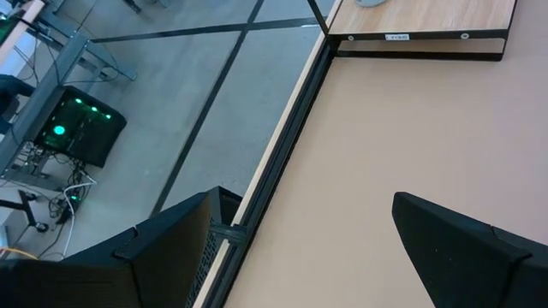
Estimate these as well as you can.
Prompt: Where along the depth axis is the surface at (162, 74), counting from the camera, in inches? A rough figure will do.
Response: 87

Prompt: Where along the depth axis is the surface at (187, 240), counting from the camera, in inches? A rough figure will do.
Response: 3

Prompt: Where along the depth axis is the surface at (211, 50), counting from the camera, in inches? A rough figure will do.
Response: 79

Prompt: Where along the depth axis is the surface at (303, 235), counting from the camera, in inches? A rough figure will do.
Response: 14

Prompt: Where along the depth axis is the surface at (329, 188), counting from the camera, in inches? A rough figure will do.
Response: 15

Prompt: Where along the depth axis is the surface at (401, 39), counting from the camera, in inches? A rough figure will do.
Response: 14

